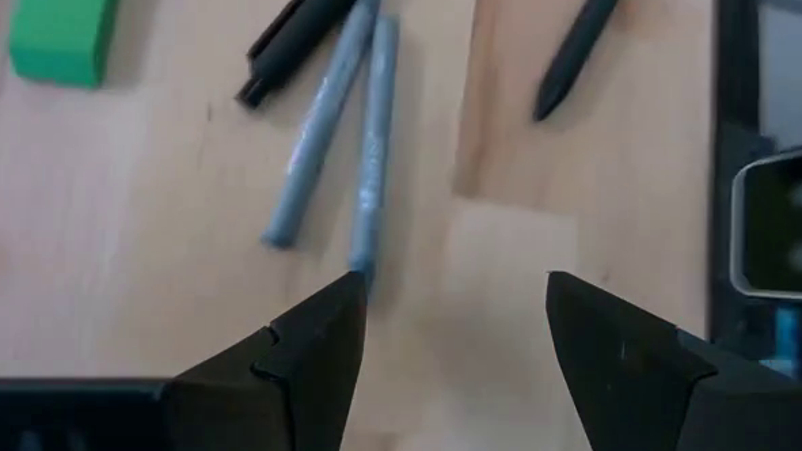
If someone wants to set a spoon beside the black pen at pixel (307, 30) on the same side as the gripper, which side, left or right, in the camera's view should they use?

Right

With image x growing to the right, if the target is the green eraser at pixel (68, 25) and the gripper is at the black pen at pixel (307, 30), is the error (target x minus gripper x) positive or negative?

Negative

